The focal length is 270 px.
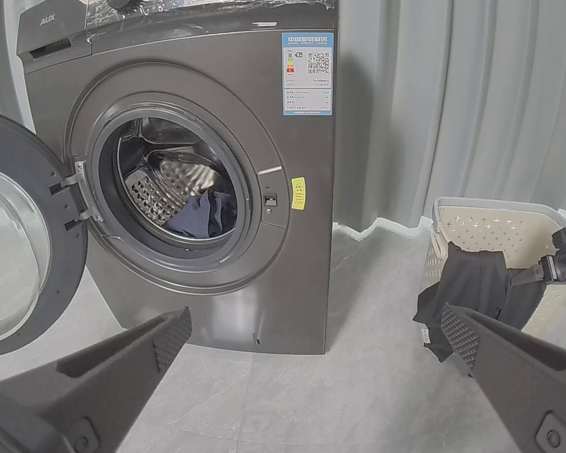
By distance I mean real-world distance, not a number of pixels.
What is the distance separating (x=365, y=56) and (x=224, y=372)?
3.369 ft

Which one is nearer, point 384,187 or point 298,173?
point 298,173

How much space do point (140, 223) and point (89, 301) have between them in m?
0.528

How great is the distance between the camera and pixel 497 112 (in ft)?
2.601

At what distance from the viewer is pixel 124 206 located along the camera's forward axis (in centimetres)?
55.5

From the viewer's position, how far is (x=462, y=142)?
0.860m

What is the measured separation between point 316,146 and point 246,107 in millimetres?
115

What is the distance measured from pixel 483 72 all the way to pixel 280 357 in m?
1.139

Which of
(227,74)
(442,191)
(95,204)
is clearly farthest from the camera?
(442,191)

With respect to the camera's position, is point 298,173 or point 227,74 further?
point 298,173

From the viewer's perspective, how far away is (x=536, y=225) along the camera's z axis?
1.837 ft

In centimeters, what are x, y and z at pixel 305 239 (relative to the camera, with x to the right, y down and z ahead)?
(3.9, 2.4, 46.4)

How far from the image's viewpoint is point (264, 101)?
1.118ft

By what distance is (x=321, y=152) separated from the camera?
37.2 cm

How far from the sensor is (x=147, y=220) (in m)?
0.594

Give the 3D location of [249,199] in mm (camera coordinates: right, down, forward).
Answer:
(-56, -44, 436)

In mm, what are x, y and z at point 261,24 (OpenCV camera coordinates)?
(-34, -254, 279)

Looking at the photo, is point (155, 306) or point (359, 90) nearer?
point (155, 306)

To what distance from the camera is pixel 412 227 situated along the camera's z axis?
3.580 ft

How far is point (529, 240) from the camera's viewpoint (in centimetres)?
58.9

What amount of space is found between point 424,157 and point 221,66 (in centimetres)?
86.1

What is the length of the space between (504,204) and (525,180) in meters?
0.611

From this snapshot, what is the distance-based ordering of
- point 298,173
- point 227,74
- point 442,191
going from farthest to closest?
1. point 442,191
2. point 298,173
3. point 227,74
